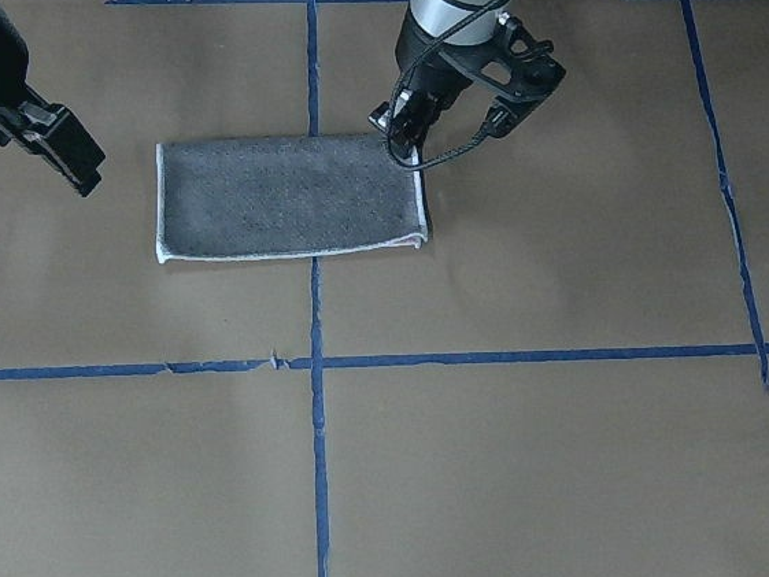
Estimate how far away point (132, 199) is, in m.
0.890
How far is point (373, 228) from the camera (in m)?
0.879
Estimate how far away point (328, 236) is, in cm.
87.7
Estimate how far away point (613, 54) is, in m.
0.979
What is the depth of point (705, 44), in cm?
99.8
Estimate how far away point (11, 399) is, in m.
0.810
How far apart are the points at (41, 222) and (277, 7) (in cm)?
32.6
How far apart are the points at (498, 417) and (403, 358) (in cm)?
9.7
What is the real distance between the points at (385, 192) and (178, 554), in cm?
36.7
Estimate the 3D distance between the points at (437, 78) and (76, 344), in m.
0.390
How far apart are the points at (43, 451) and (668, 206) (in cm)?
61.1
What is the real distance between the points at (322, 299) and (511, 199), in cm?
20.9
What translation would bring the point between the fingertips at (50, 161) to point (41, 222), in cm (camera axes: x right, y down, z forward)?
-5.3, 4.5, 13.0
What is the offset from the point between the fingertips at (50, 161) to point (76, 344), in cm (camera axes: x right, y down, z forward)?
-0.7, 15.4, 8.4
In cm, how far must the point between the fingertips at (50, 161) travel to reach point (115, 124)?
18.4
